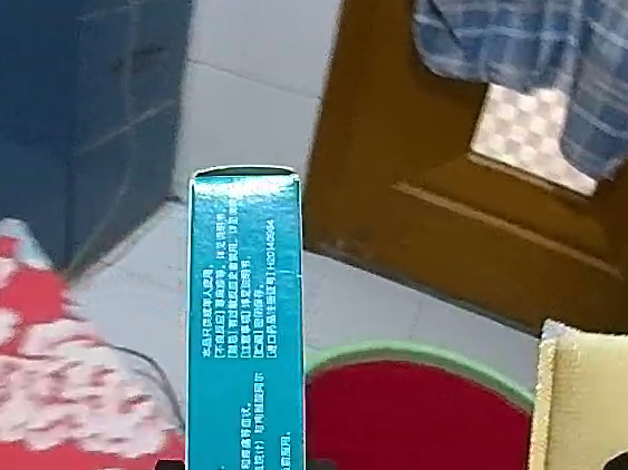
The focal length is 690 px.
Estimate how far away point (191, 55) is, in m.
1.358
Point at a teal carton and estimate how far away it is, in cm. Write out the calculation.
Position in the image: (244, 283)
Edge pixels: (187, 427), (303, 427)
Size in the image = 303 - 187 = 116 px
Physical size ~ 1.8 cm
Depth = focal length * physical size / size in the image = 690 * 1.8 / 116 = 10.7 cm
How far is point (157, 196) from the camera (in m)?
1.491
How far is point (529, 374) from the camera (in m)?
1.283
